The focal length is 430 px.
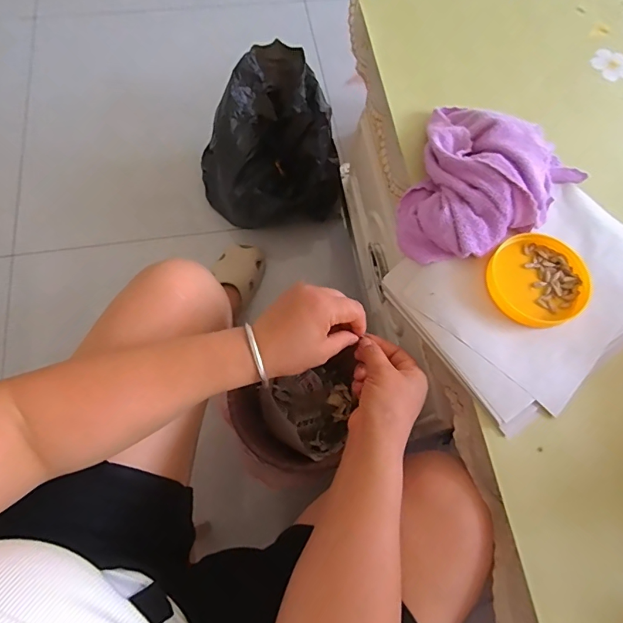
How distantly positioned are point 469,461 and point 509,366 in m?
0.099

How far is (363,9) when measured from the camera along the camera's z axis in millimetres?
615

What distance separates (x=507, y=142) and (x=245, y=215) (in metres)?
0.622

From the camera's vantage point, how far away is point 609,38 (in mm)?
609

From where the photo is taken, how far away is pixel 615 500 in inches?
15.28

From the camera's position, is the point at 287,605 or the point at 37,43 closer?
the point at 287,605

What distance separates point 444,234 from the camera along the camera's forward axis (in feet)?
1.462

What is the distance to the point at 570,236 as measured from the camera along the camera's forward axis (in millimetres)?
472

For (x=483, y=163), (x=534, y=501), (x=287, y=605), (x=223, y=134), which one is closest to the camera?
(x=287, y=605)

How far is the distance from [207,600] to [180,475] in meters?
0.127

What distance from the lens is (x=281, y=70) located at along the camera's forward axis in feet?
3.246

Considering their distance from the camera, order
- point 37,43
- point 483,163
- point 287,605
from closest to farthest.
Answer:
point 287,605
point 483,163
point 37,43

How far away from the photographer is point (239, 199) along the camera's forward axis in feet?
3.052

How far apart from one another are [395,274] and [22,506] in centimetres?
40.0

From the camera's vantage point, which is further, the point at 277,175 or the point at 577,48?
the point at 277,175

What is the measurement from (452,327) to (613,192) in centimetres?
29.7

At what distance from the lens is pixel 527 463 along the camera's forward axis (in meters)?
0.394

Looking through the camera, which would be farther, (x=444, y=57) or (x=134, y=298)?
(x=444, y=57)

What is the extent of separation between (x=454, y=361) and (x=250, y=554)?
0.302 metres

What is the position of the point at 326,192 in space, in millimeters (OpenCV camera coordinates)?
(34, -273, 993)

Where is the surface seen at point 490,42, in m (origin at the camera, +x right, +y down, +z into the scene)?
(0.254, -0.383, 0.618)

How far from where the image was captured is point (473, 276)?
1.467 ft

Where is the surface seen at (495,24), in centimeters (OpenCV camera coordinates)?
(26.4, -41.2, 62.4)
